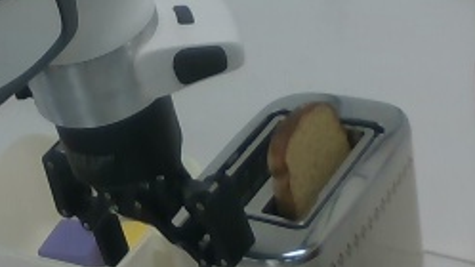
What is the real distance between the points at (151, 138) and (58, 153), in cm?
10.3
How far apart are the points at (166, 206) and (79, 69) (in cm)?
13.0
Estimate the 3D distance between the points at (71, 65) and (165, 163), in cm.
10.2
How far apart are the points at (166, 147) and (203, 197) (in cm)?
3.8
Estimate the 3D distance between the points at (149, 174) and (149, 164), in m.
0.007
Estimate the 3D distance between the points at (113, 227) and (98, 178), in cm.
11.7
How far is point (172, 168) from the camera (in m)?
0.72
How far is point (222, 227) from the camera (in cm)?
72.2
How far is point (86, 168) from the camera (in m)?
0.72
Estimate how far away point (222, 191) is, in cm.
71.9
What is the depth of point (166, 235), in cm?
75.1
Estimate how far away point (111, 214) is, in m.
0.83
